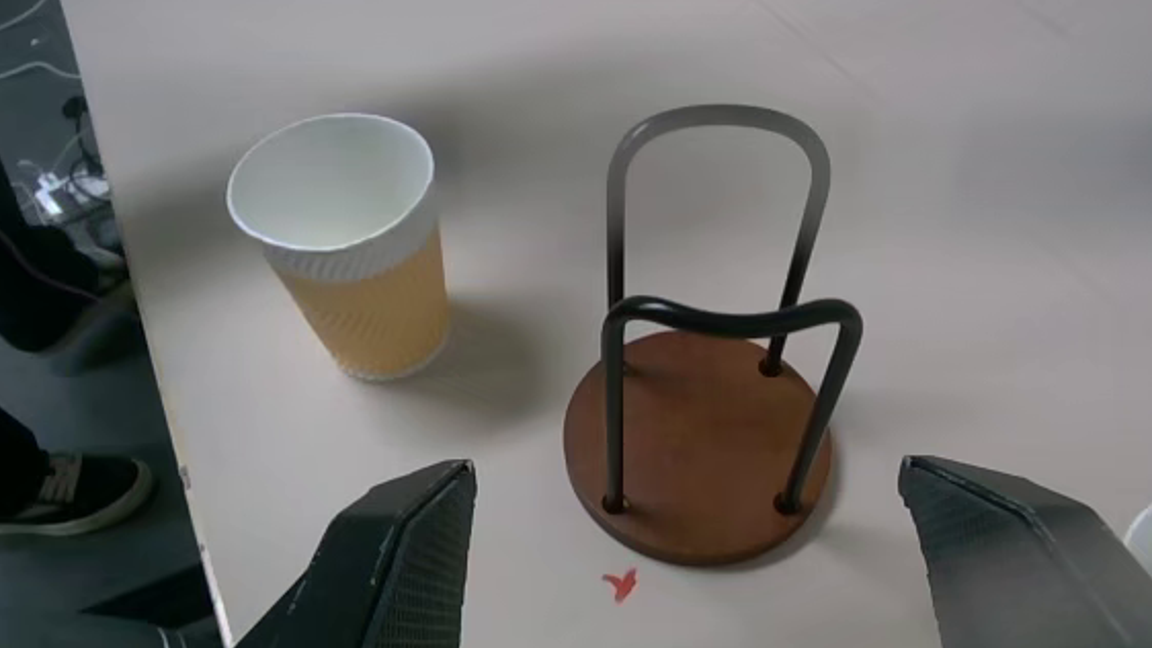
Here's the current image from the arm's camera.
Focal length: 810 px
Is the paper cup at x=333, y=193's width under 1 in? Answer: No.
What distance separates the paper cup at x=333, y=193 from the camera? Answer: 32.1 cm.
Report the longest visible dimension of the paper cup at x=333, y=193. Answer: 10.1 cm.
